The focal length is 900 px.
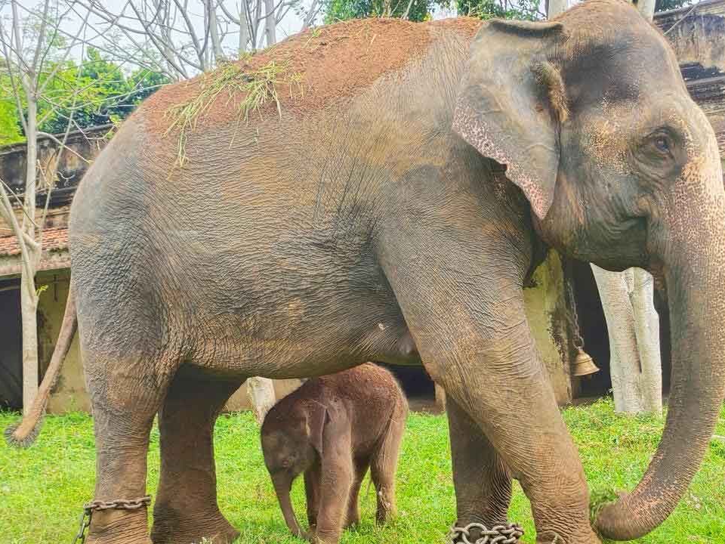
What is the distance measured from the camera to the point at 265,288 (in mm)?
3316

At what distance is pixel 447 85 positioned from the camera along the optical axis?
123 inches

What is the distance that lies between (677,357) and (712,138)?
2.33 ft

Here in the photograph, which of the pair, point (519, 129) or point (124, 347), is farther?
point (124, 347)

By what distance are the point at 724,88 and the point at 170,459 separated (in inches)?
341

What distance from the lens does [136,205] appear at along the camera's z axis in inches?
139

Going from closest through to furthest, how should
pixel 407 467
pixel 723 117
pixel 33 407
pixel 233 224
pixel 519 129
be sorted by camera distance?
1. pixel 519 129
2. pixel 233 224
3. pixel 33 407
4. pixel 407 467
5. pixel 723 117

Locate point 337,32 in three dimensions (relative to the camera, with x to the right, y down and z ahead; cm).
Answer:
(-10, -96, 361)

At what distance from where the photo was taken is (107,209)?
3.60 meters

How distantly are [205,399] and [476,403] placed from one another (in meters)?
1.79

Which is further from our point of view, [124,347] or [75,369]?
[75,369]

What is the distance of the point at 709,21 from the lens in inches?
446

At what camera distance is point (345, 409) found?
182 inches

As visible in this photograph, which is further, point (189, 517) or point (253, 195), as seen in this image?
point (189, 517)

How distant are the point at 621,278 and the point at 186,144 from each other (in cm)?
592

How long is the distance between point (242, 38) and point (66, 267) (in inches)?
151

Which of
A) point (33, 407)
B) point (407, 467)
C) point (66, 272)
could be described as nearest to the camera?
point (33, 407)

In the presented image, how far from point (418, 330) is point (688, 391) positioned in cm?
86

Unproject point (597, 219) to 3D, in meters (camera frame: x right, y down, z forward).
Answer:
(0.76, -0.17, 2.90)

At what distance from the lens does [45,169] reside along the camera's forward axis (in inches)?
562

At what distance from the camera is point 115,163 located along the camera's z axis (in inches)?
144

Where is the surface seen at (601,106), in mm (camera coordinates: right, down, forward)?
(767, -532, 2877)

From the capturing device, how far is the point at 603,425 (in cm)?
799
